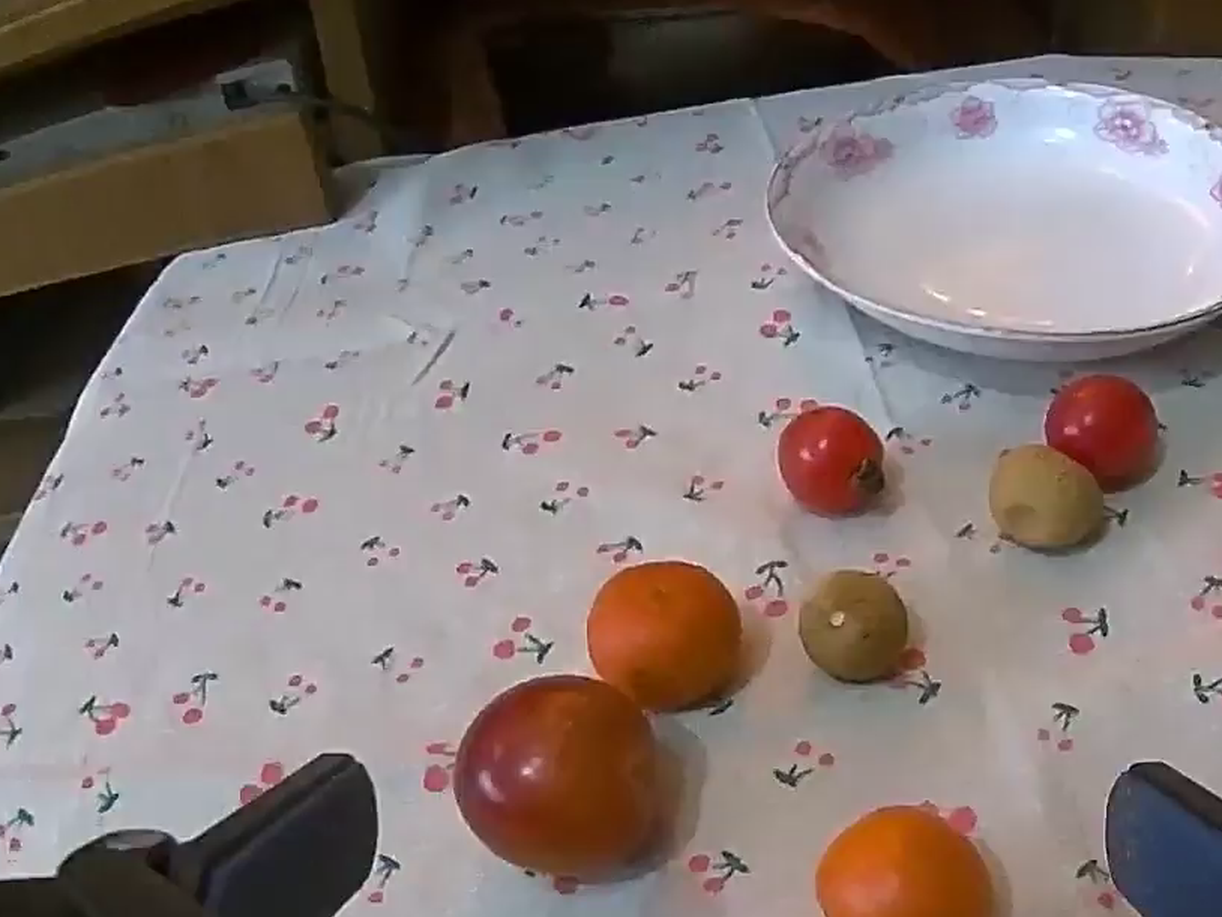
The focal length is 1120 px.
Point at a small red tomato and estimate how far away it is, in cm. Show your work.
Position in the image: (826, 446)
Endpoints: (830, 407), (830, 515)
Apparent size = 515 - 407 = 108 px
Real size ≈ 2.9 cm
Distance = focal length · real size / apparent size = 1120 · 2.9 / 108 = 30.1 cm
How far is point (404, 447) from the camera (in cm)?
34.8
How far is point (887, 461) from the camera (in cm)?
32.2
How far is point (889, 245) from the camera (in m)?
0.390
